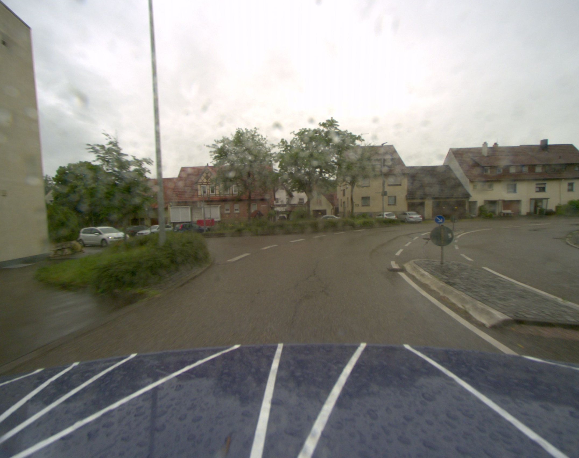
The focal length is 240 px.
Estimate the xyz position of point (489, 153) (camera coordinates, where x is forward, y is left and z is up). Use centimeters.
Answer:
(3816, -3041, 1149)

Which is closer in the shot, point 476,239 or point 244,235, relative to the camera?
point 476,239

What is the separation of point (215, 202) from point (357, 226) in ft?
74.7

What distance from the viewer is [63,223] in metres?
12.1

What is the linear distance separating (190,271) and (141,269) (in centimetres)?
144

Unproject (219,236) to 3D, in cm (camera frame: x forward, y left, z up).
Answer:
(2233, 645, -69)

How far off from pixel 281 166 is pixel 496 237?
1695 centimetres

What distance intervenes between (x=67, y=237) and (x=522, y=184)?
166 feet

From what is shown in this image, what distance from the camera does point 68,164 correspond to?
37.6 meters

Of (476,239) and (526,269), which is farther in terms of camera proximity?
(476,239)

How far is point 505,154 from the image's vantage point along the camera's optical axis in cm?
3811

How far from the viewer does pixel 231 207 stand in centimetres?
3682

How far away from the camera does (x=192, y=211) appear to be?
3665 centimetres

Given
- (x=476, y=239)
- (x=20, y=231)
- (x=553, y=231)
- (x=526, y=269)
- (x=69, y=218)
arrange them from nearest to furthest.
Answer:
(x=526, y=269), (x=20, y=231), (x=69, y=218), (x=476, y=239), (x=553, y=231)

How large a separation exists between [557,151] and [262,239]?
49.3m

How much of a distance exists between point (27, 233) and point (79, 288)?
7341mm

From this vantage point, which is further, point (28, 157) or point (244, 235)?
point (244, 235)

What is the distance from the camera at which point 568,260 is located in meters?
9.97

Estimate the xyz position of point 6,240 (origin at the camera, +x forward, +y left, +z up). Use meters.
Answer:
(8.55, 10.32, -0.40)

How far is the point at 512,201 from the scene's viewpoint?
3610 cm

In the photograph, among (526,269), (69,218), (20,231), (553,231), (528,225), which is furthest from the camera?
(528,225)

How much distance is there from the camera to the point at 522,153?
38407mm

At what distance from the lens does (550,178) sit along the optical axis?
35360 millimetres
